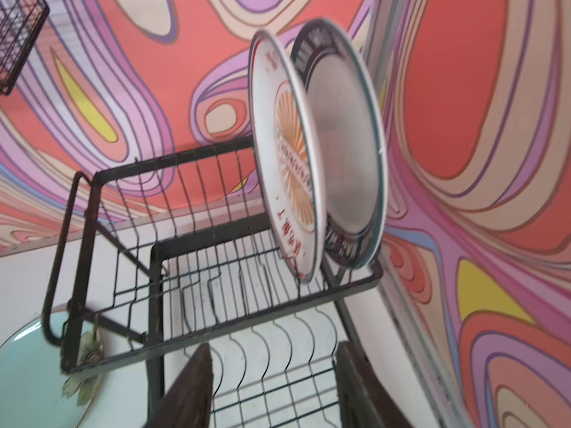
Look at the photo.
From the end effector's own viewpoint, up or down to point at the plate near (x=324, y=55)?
Up.

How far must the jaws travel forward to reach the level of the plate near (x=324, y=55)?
0.191 m.

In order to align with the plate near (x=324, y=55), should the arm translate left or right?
Right.

